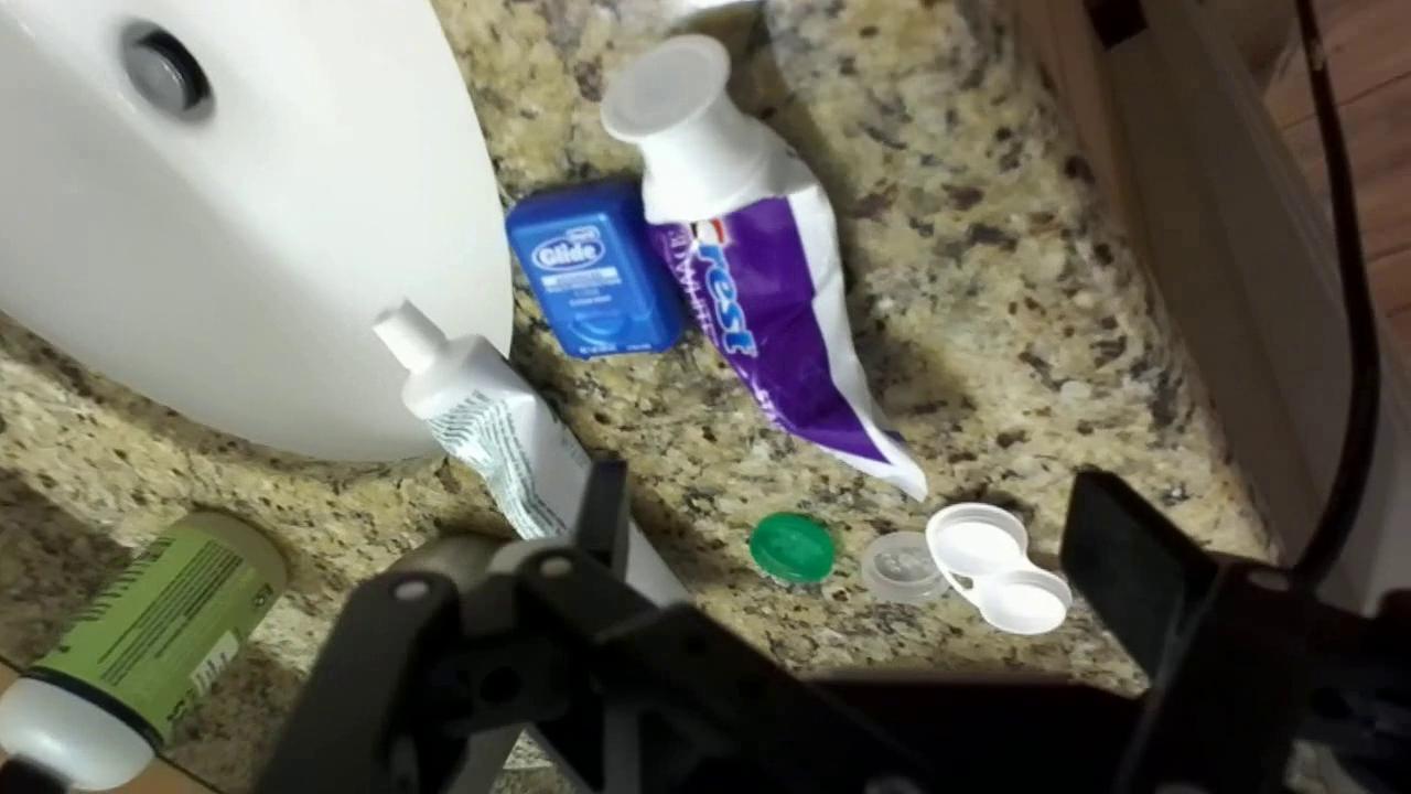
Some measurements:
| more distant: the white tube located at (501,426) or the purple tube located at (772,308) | white tube |
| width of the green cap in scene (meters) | 0.034 |
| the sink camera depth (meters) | 0.321 |
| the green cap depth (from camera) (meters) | 0.309 |
